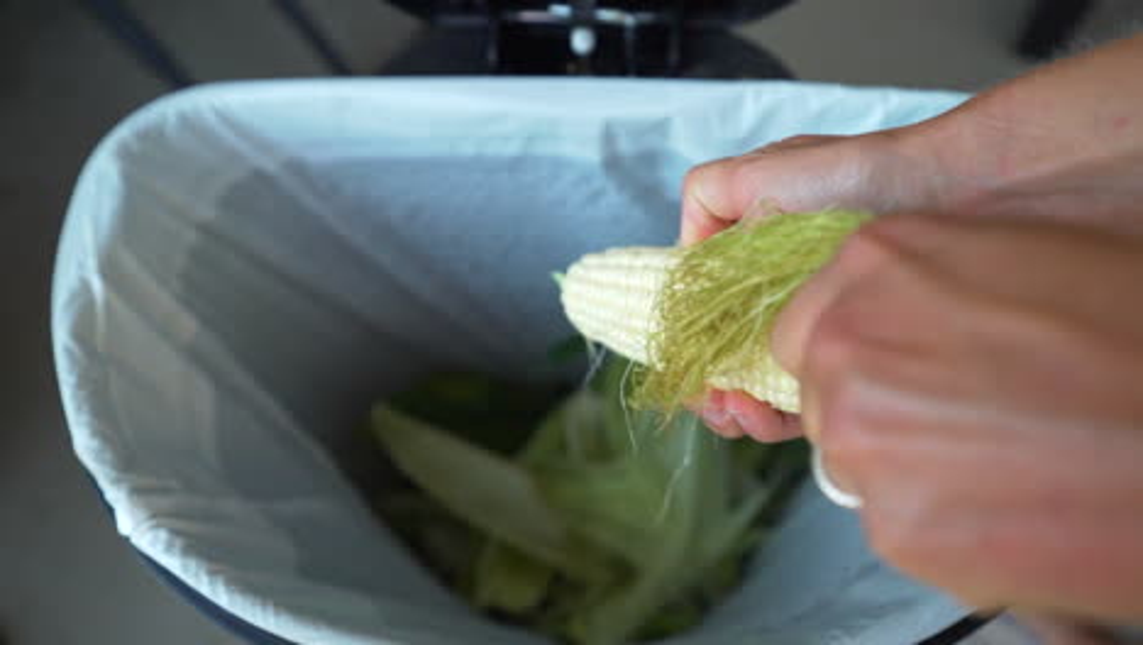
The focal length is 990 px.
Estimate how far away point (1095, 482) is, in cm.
19.5
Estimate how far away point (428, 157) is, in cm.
53.9
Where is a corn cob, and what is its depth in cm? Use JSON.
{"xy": [633, 318], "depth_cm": 38.8}
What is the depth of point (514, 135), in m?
0.521
